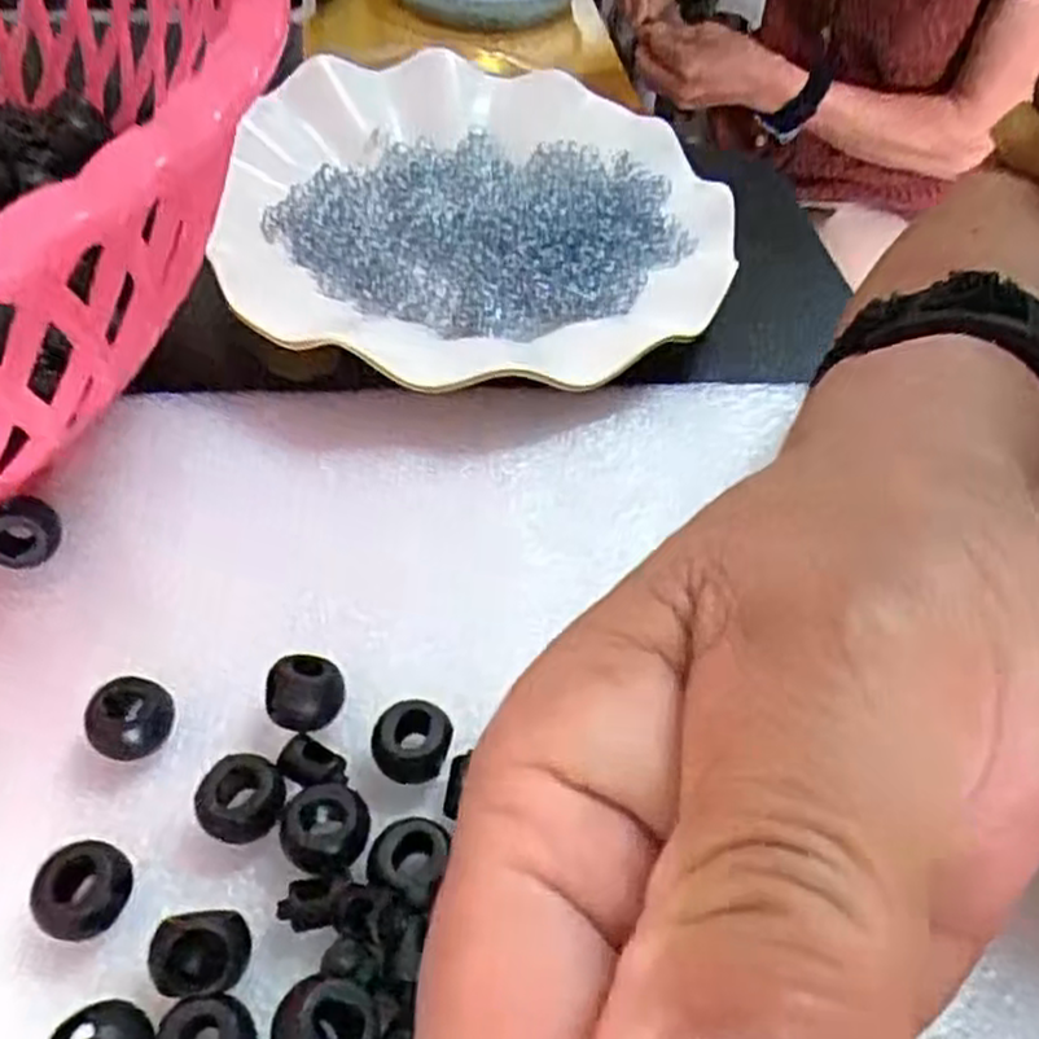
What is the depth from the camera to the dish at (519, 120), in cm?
33.2
